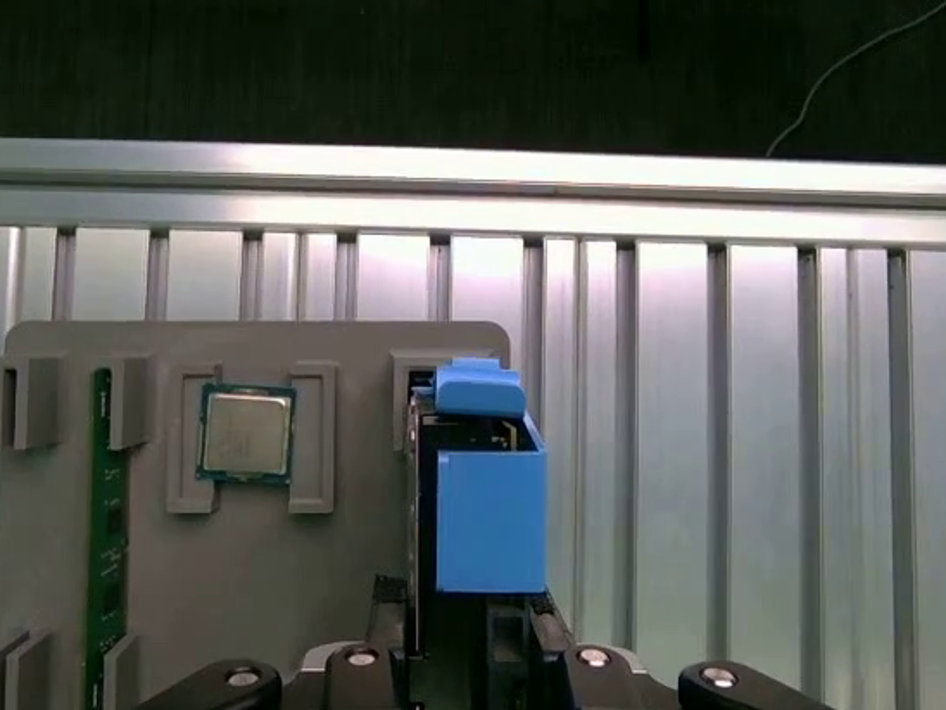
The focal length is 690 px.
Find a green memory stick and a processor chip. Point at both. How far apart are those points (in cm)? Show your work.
Green memory stick: at (111, 527), depth ≈ 26.1 cm
Processor chip: at (245, 436), depth ≈ 26.4 cm
Gap across the image ≈ 6.2 cm
Depth gap = 26.4 − 26.1 = 0.3 cm
Straight-line distance = √(gap across the image² + depth gap²) = √(6.2² + 0.3²) = 6.2 cm
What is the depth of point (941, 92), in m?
1.15
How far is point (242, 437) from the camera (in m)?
0.26
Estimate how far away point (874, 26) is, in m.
1.16
